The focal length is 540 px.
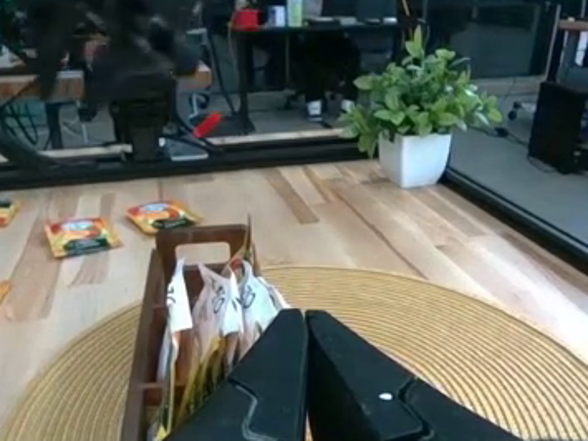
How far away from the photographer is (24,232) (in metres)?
0.556

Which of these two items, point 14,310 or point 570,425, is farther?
point 14,310

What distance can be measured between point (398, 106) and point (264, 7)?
302.0 centimetres

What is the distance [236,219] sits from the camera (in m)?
0.591

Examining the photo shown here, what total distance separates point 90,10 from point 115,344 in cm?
25.1

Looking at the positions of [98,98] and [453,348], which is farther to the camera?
[98,98]

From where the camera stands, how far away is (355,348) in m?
0.085

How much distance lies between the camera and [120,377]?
338mm

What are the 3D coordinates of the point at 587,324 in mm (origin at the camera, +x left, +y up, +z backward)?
(-214, -76, -401)

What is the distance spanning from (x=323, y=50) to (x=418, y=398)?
144.61 inches

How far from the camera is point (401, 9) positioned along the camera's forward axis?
11.764 ft

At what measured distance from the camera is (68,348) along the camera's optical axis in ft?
1.205

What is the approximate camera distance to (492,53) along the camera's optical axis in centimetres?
396.3

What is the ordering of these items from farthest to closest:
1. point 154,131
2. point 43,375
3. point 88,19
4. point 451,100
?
point 154,131, point 451,100, point 88,19, point 43,375

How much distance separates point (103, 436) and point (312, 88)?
3.494 metres

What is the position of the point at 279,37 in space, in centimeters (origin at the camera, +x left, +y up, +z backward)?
(10.2, 116.3, -349.6)

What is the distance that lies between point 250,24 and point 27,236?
10.184 ft

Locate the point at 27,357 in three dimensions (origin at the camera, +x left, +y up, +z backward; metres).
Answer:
(0.186, -0.095, -0.358)

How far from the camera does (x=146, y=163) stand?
0.736 m

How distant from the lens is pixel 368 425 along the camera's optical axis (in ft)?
0.216

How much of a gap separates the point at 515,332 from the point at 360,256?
6.34 inches

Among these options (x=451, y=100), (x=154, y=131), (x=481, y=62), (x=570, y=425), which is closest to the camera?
(x=570, y=425)

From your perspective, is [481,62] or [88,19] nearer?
[88,19]
